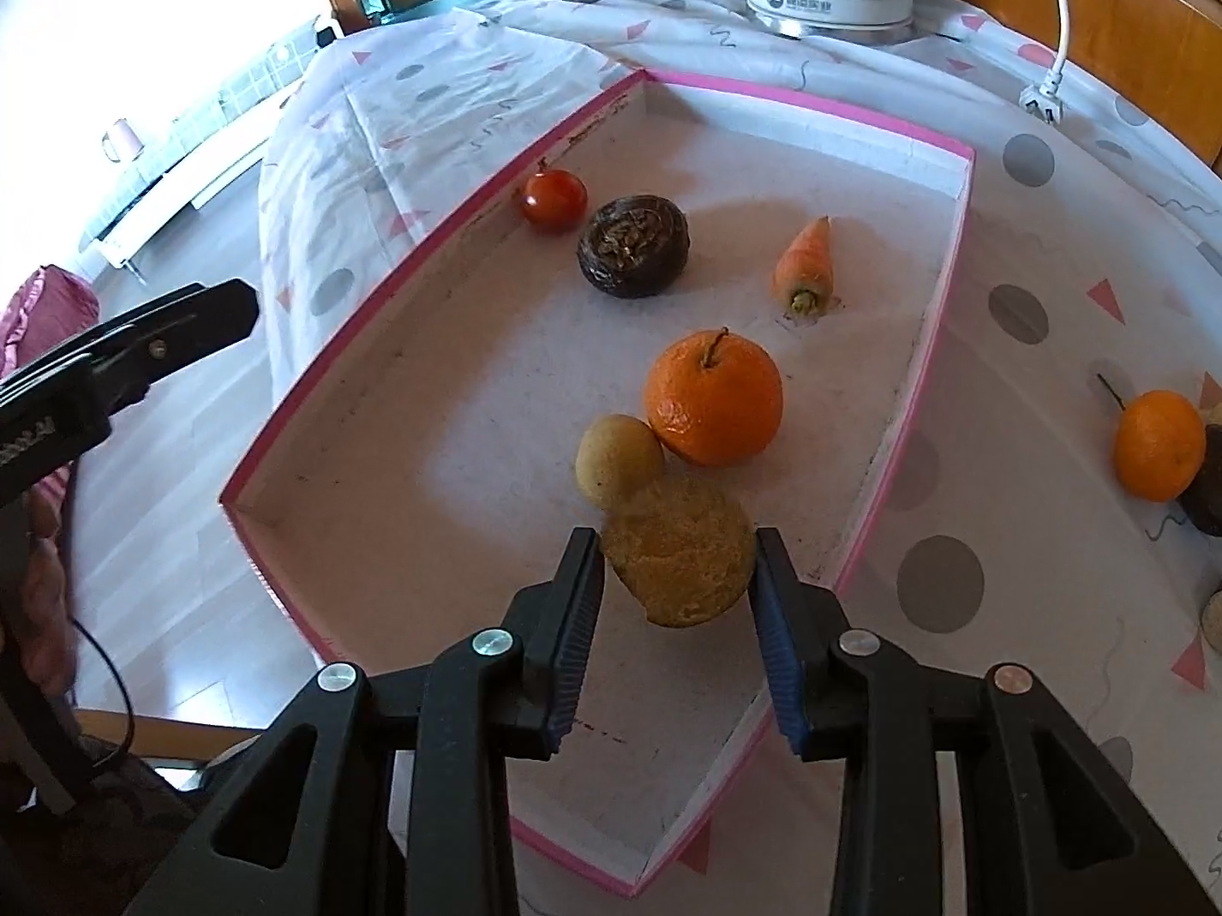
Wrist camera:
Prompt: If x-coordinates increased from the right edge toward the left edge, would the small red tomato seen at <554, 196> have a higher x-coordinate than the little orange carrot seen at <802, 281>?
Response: Yes

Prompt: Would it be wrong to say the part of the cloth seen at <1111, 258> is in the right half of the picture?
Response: No

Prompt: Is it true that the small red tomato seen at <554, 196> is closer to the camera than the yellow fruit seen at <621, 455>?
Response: No

